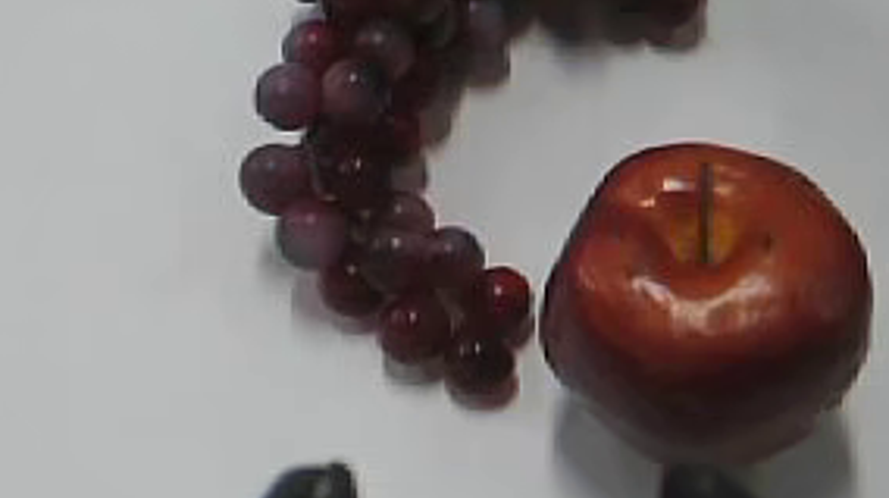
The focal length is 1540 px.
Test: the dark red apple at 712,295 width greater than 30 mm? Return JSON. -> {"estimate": true}
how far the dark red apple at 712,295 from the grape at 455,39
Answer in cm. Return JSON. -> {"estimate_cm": 16.4}
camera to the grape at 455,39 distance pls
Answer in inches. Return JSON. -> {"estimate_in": 18.3}
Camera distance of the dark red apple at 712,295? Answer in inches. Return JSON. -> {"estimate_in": 12.8}
